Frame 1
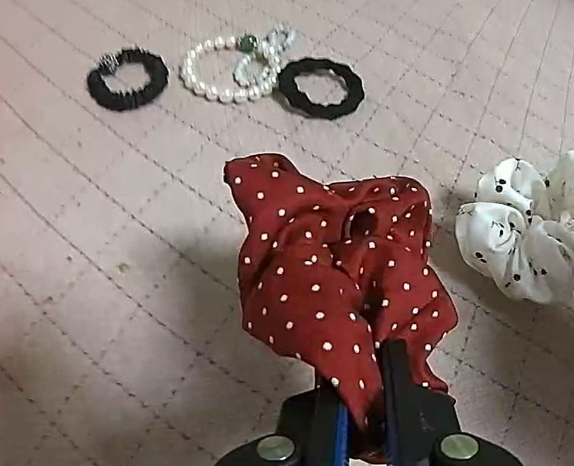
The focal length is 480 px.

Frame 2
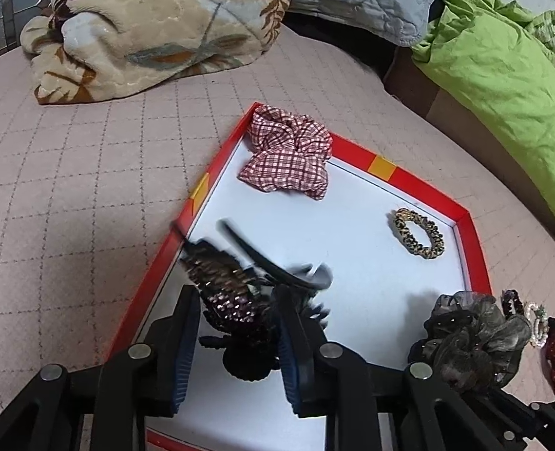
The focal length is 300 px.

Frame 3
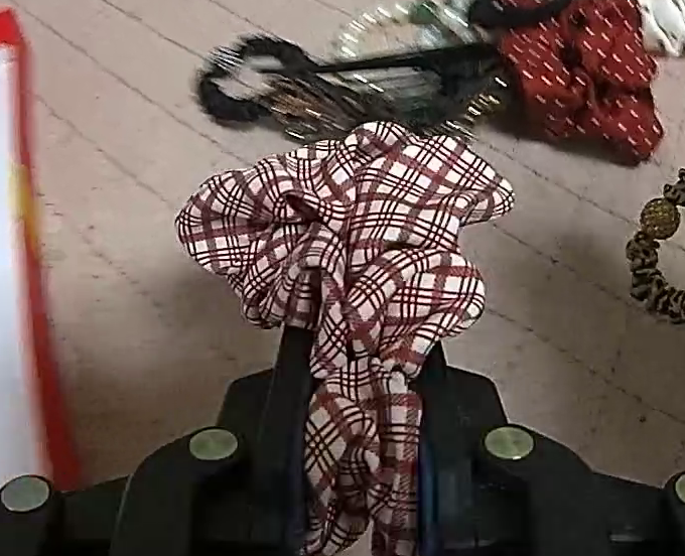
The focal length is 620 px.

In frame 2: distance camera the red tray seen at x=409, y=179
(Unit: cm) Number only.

28.5

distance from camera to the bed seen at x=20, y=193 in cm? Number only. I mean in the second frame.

15.8

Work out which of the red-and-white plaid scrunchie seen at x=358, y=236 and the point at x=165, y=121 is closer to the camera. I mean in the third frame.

red-and-white plaid scrunchie seen at x=358, y=236

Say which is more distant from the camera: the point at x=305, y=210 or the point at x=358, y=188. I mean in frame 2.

point at x=358, y=188

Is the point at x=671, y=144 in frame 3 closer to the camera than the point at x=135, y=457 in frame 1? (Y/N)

N

